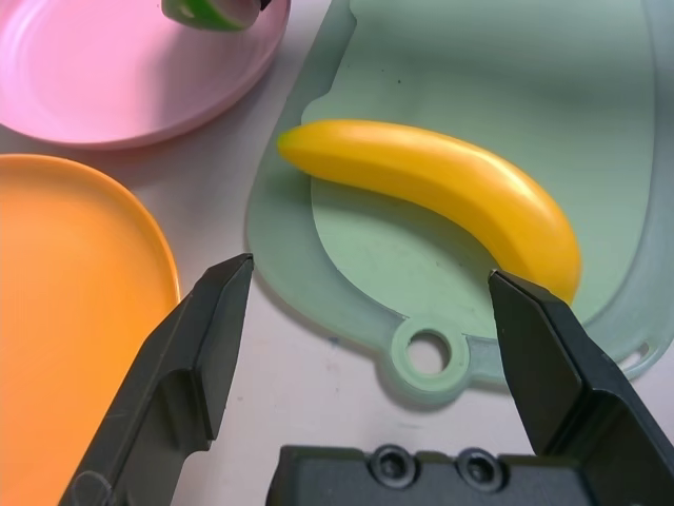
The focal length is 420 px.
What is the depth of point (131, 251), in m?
0.221
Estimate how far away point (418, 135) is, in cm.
20.4
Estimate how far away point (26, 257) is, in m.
0.221
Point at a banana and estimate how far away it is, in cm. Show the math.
Location: (436, 171)
Edges: (316, 122), (579, 252)
Size in pixels = sqrt((579 - 316)^2 + (252 - 122)^2) = 293 px
True size ≈ 14.0 cm
Depth = focal length * true size / size in pixels = 420 * 14.0 / 293 = 20.1 cm
